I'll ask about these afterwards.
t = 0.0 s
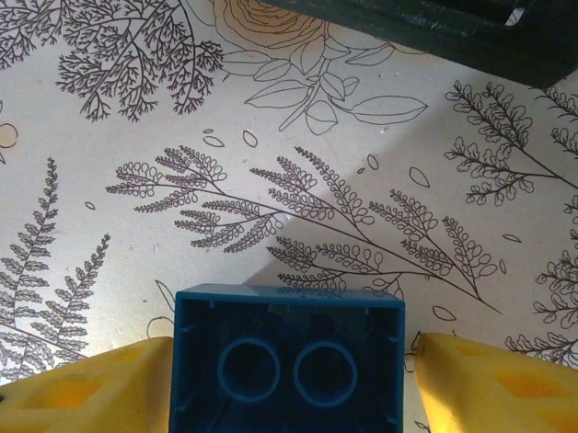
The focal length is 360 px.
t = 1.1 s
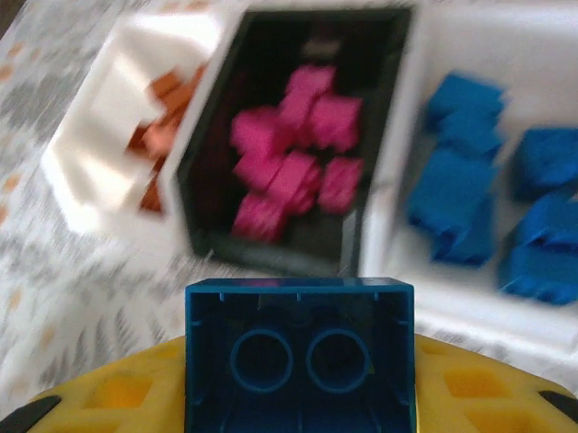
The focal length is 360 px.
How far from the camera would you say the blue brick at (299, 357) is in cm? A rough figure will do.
8 cm
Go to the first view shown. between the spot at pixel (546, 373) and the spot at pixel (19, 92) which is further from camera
the spot at pixel (19, 92)
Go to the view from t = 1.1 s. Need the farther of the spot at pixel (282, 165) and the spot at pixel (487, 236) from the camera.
the spot at pixel (282, 165)
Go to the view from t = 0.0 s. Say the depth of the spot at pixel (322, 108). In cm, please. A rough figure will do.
10 cm
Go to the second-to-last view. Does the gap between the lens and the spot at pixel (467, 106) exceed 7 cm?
yes
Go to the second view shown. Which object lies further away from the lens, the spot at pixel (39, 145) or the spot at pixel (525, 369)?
the spot at pixel (39, 145)
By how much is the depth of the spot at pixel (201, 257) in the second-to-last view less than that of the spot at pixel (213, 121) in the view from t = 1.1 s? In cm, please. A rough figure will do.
13 cm
